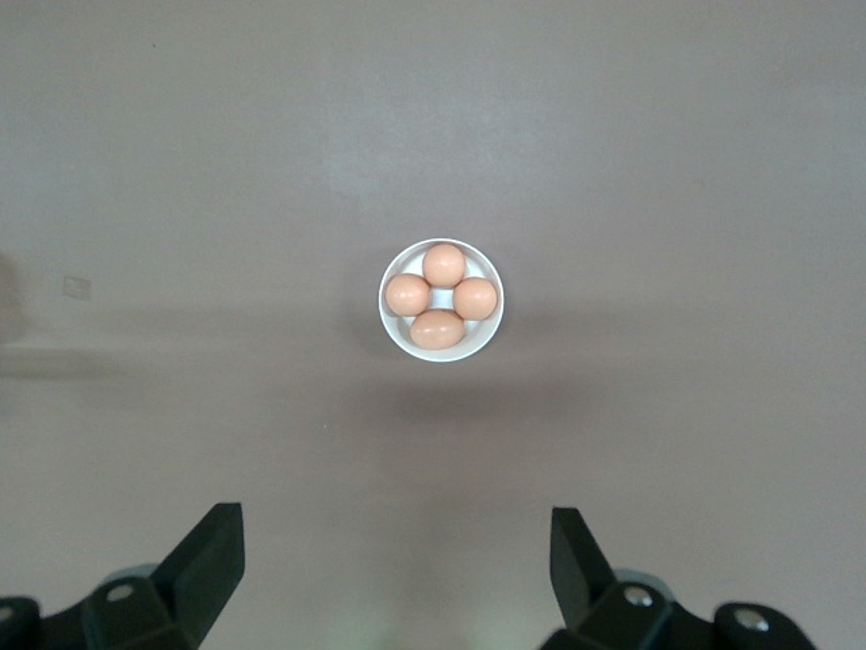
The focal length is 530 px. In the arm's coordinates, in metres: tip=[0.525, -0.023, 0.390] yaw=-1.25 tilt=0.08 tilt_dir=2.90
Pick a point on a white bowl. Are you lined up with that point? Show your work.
White bowl: pixel (407, 263)
Spot straight below the gripper: (436, 323)
Error right in the picture ≈ -0.029 m
Error up in the picture ≈ 0.056 m
Picture right, in the arm's axes = (cos(yaw), sin(yaw)) = (cos(-1.25), sin(-1.25)) = (0.315, -0.949)
Picture up, in the arm's axes = (-sin(yaw), cos(yaw)) = (0.949, 0.315)
Move = error right × picture right + error up × picture up = -0.029 × (0.315, -0.949) + 0.056 × (0.949, 0.315) = (0.044, 0.045) m
Target = tip + move = (0.525, -0.023) + (0.044, 0.045) = (0.569, 0.022) m
Distance to move = √(0.044² + 0.045²) = 0.063 m
Lined up (within 0.02 m)? 0.063 ≥ 0.02, so no
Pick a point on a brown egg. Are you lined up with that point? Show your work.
Brown egg: pixel (437, 331)
Spot straight below the gripper: (436, 323)
Error right in the picture ≈ 0.001 m
Error up in the picture ≈ -0.008 m
Picture right, in the arm's axes = (cos(yaw), sin(yaw)) = (cos(-1.25), sin(-1.25)) = (0.315, -0.949)
Picture up, in the arm's axes = (-sin(yaw), cos(yaw)) = (0.949, 0.315)
Move = error right × picture right + error up × picture up = 0.001 × (0.315, -0.949) + (-0.008) × (0.949, 0.315) = (-0.007, -0.003) m
Target = tip + move = (0.525, -0.023) + (-0.007, -0.003) = (0.518, -0.026) m
Distance to move = √((-0.007)² + (-0.003)²) = 0.008 m
Lined up (within 0.02 m)? 0.008 < 0.02, so yes
